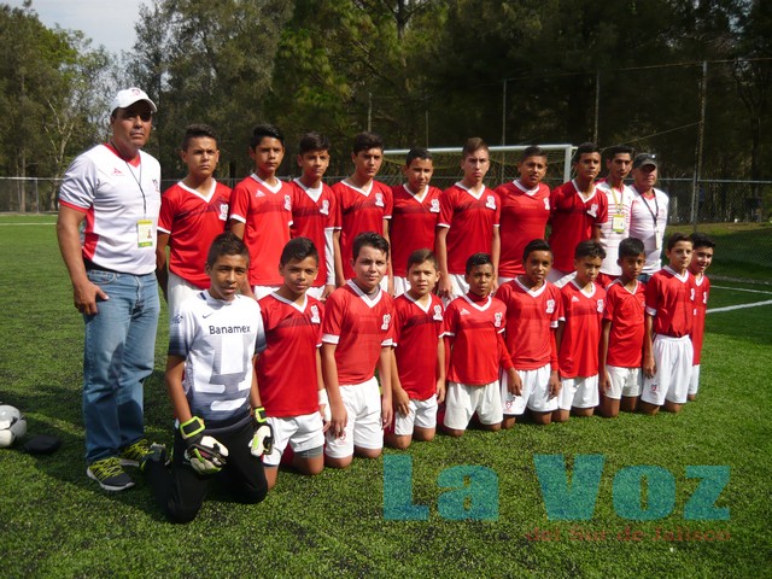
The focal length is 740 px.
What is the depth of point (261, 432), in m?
3.024
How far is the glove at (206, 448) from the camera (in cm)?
283.0
